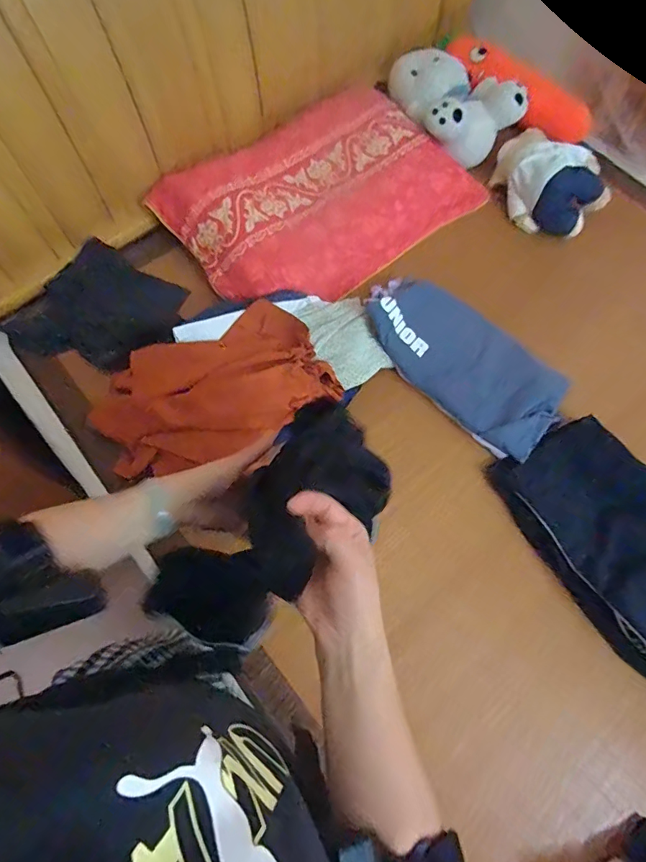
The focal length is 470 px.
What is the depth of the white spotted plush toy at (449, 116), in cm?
109.8
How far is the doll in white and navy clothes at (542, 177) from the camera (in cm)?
106.0
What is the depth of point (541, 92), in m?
1.110
